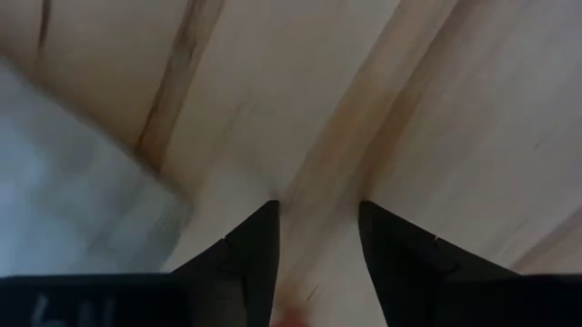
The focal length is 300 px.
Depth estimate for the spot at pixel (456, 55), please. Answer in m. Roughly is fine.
The depth is 0.08 m.
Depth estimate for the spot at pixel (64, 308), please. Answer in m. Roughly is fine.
The depth is 0.04 m.
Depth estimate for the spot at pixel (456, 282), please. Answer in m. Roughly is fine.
The depth is 0.05 m.
